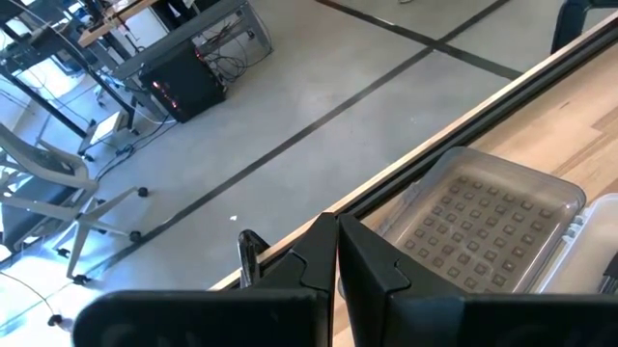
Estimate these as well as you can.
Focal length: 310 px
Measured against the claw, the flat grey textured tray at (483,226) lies right.
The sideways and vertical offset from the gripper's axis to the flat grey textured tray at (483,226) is 0.165 metres right and 0.102 metres down.
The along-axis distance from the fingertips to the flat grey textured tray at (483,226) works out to 0.185 metres.
